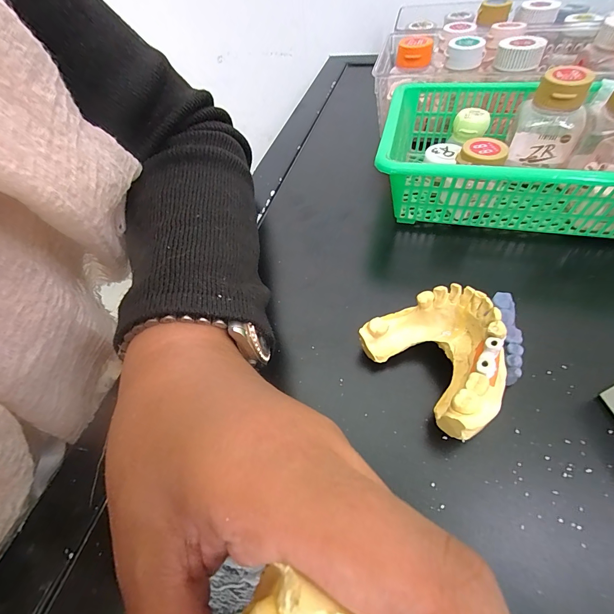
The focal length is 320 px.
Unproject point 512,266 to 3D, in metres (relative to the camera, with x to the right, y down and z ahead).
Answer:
(0.156, -0.031, 0.245)

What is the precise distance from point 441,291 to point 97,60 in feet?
0.708

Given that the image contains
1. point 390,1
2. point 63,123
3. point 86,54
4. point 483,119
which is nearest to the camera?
point 63,123

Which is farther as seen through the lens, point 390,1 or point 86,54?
point 390,1

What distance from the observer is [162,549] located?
0.077 meters

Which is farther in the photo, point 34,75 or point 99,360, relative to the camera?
point 99,360

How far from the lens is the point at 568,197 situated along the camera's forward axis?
19.5 centimetres

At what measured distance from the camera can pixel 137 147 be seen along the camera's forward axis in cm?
18.8

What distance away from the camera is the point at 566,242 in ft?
0.738

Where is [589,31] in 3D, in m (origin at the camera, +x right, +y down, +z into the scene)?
(0.270, -0.264, 0.308)

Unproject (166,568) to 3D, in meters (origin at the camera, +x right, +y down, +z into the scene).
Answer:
(-0.033, 0.061, 0.076)

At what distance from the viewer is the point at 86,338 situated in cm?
18.0

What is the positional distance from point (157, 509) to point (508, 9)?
47.6cm

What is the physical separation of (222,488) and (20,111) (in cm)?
14.9

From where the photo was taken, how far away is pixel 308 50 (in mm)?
499

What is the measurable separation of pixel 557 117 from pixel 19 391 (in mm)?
348

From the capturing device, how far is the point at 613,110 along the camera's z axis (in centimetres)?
21.0

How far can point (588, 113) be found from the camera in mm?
224

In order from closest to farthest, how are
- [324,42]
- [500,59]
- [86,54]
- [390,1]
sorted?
[86,54] < [500,59] < [390,1] < [324,42]

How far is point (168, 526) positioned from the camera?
7.8cm

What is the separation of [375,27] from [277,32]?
0.148m

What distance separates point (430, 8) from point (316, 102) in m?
0.166

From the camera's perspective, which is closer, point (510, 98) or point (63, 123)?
point (63, 123)
